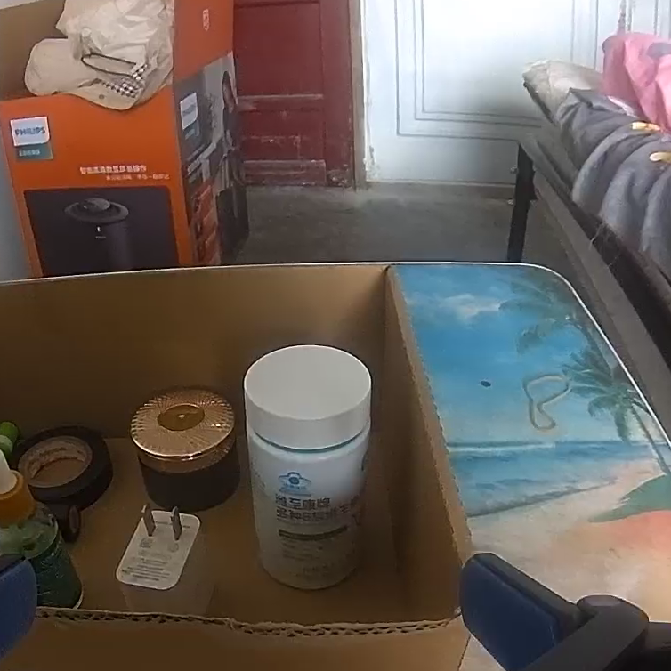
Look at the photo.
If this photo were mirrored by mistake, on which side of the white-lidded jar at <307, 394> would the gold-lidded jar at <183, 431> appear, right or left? Right.
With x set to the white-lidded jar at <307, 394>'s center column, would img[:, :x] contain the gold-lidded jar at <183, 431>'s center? Yes.
